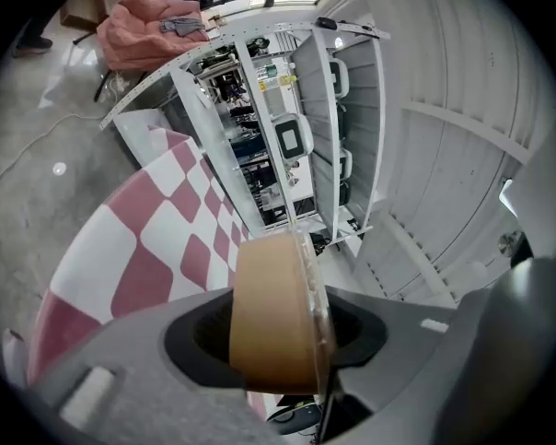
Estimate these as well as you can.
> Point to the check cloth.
(156, 233)
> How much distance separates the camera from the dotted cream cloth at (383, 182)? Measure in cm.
Dotted cream cloth not visible
